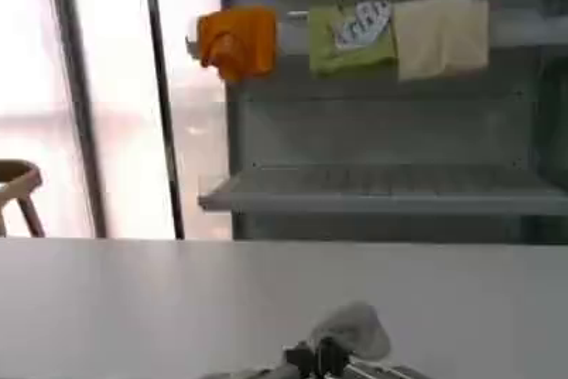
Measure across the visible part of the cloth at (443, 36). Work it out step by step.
Actual size ≈ 18.9 cm
Edge pixels: (396, 41), (488, 32)
Apparent size = √((488 − 396)² + (41 − 32)²) = 92 px
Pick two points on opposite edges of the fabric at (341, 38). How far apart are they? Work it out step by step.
Actual size ≈ 17.6 cm
Edge pixels: (310, 42), (391, 33)
Apparent size = √((391 − 310)² + (42 − 33)²) = 81 px
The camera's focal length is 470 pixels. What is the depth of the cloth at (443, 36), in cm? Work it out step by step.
Distance = focal length × actual size ÷ apparent size = 470 × 18.9 ÷ 92 = 96.6 cm
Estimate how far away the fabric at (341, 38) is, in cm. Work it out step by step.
Distance = focal length × actual size ÷ apparent size = 470 × 17.6 ÷ 81 = 102.1 cm
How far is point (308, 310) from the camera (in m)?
0.436
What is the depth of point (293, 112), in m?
1.448
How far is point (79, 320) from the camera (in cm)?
43.3
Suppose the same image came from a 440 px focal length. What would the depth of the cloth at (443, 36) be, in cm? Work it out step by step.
Distance = focal length × actual size ÷ apparent size = 440 × 18.9 ÷ 92 = 90.4 cm
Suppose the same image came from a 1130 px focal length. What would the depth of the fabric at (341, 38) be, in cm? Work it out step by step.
Distance = focal length × actual size ÷ apparent size = 1130 × 17.6 ÷ 81 = 245.5 cm
